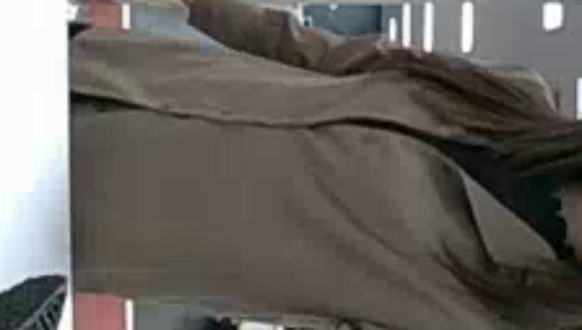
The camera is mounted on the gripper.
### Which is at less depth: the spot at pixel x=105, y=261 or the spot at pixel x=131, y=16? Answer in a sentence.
Of the spot at pixel x=105, y=261 and the spot at pixel x=131, y=16, the camera is closer to the spot at pixel x=105, y=261.

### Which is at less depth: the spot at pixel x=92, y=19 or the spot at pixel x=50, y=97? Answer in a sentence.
Of the spot at pixel x=92, y=19 and the spot at pixel x=50, y=97, the camera is closer to the spot at pixel x=50, y=97.

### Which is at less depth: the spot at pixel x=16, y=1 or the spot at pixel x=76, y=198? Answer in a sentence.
Of the spot at pixel x=16, y=1 and the spot at pixel x=76, y=198, the camera is closer to the spot at pixel x=16, y=1.

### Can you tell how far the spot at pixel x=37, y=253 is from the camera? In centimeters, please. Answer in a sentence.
The estimated depth of the spot at pixel x=37, y=253 from the camera is 54.5 cm.

